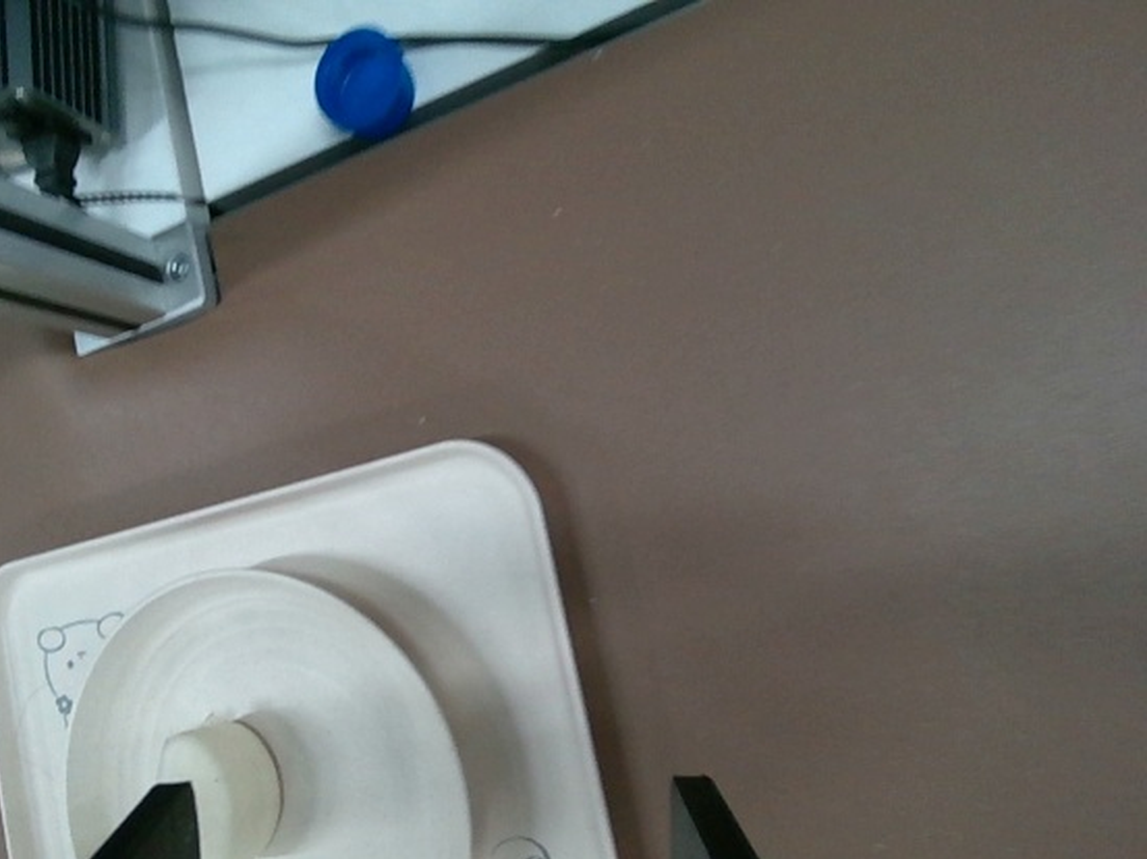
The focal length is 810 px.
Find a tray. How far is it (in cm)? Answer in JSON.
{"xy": [513, 604], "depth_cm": 31.3}
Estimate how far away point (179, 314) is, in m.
0.370
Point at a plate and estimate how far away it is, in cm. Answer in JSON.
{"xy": [357, 768], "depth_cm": 33.6}
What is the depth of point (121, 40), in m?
0.377
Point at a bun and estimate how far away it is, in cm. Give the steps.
Pixel: (229, 785)
Edge pixels: (200, 727), (253, 858)
Size in the image = sqrt((253 - 200)^2 + (858 - 727)^2) = 141 px
Real size ≈ 5.9 cm
Depth = focal length * real size / size in the image = 810 * 5.9 / 141 = 33.9 cm
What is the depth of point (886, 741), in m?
0.271
